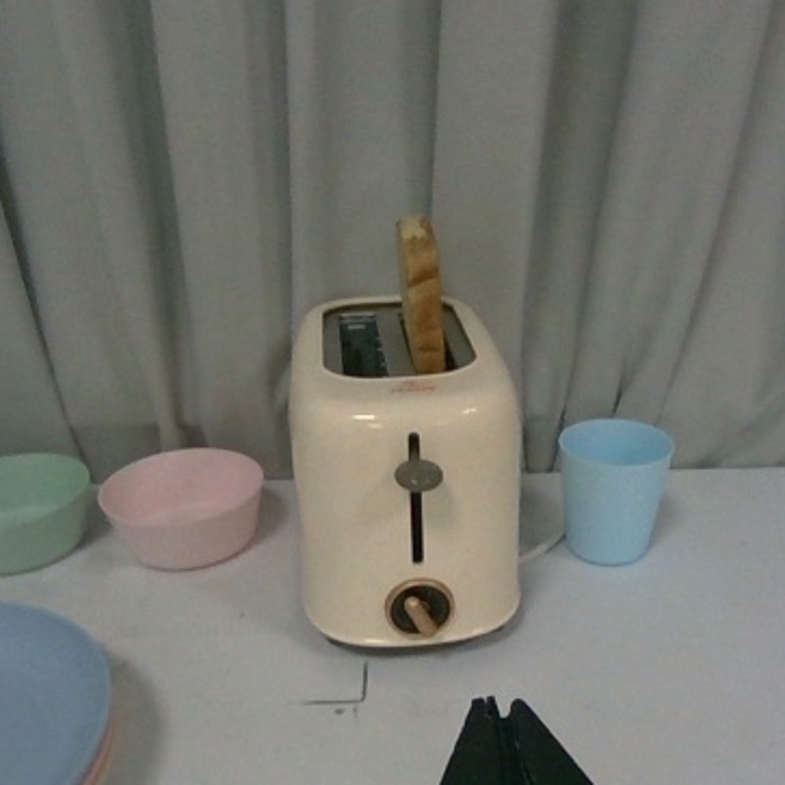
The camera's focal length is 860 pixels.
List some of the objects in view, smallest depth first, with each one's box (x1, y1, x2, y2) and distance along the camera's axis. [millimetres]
cream toaster: [290, 296, 521, 649], 429 mm
bread slice: [398, 216, 445, 374], 490 mm
light blue cup: [558, 420, 675, 564], 561 mm
pink bowl: [97, 448, 264, 571], 675 mm

